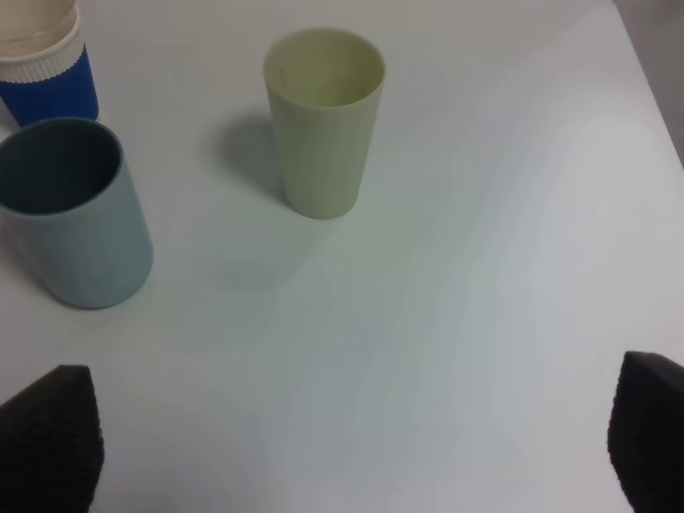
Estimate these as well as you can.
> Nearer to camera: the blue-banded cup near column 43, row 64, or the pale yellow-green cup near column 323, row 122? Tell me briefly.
Closer: the pale yellow-green cup
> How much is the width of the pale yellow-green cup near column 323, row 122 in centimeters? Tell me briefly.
Somewhere near 6.3 cm.
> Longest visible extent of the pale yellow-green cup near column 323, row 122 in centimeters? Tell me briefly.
Somewhere around 12.1 cm.
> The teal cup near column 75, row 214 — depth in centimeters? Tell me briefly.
Estimated at 31.8 cm.
